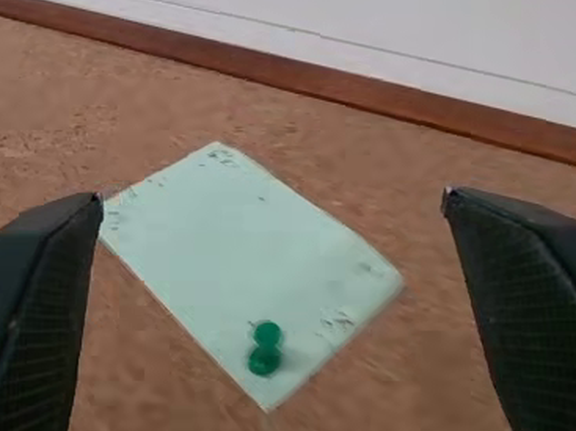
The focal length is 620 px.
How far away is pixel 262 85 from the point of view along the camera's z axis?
22.8cm

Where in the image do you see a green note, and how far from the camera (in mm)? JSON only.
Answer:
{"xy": [236, 240], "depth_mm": 173}

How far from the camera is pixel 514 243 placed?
87 millimetres

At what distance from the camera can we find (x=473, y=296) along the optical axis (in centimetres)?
10.6

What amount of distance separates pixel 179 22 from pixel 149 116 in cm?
8.4

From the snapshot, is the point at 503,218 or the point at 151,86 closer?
the point at 503,218

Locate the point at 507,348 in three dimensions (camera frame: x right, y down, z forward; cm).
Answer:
(2.9, 1.8, 8.9)

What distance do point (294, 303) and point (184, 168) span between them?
0.059 metres

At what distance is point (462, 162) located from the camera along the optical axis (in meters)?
0.205

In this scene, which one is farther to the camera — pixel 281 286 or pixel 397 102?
pixel 397 102

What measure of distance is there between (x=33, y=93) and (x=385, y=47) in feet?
0.486

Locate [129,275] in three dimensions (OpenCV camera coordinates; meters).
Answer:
(-0.042, 0.016, 0.161)

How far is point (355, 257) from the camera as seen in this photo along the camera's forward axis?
17.2 centimetres

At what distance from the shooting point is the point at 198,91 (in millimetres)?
222

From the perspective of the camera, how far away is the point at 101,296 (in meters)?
0.155

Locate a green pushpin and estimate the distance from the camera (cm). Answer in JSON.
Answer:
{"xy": [266, 348], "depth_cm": 14.8}

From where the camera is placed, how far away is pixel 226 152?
7.81 inches

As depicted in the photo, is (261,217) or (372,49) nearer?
(261,217)

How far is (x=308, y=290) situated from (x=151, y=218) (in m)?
0.049
